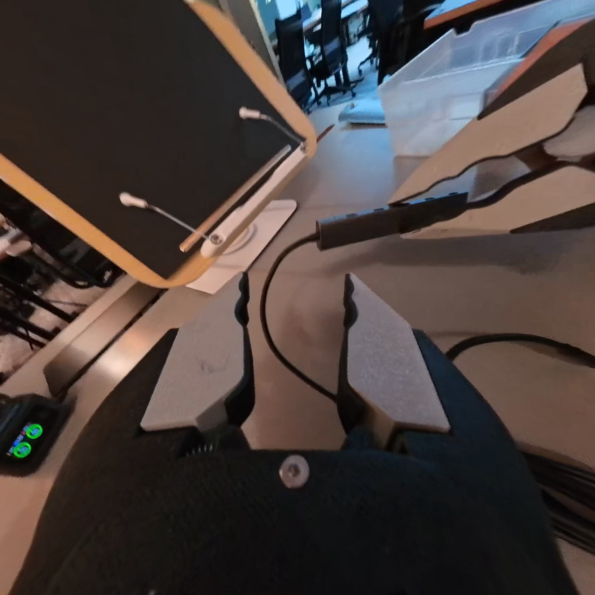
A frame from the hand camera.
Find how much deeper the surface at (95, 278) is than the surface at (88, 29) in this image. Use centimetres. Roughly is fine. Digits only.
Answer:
123
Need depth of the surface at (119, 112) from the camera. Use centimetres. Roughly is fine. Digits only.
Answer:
25
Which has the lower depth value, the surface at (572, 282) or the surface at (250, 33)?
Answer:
surface at (572, 282)
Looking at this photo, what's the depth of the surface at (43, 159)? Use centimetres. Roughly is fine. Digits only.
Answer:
22
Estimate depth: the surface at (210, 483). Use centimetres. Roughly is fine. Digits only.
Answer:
5
